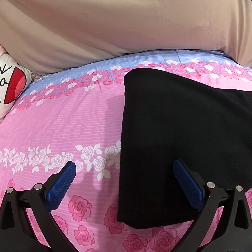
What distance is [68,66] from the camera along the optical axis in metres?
0.429

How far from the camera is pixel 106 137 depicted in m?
0.194

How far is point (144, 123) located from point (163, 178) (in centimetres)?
7.1

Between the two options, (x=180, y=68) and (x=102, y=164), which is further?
(x=180, y=68)

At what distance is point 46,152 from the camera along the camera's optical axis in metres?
0.191

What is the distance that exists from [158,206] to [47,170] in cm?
18.4

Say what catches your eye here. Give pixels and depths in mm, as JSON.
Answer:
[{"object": "pink rose-print bedspread", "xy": [62, 120], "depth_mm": 239}]

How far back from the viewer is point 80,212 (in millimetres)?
122

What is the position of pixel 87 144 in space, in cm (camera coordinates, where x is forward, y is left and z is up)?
(19.0, 6.4, -3.1)

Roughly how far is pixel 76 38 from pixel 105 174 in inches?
16.79

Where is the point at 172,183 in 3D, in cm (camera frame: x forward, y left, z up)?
(10.5, -4.7, -5.8)

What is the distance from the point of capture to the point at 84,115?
0.773 feet

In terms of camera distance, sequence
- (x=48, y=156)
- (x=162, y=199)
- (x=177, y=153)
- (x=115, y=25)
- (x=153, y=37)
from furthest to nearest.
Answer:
(x=153, y=37) → (x=115, y=25) → (x=48, y=156) → (x=177, y=153) → (x=162, y=199)

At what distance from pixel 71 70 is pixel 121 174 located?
480mm

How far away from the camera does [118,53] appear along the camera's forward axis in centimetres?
39.8

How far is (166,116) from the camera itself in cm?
14.7

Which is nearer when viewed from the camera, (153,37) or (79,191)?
(79,191)

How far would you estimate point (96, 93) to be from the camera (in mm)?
282
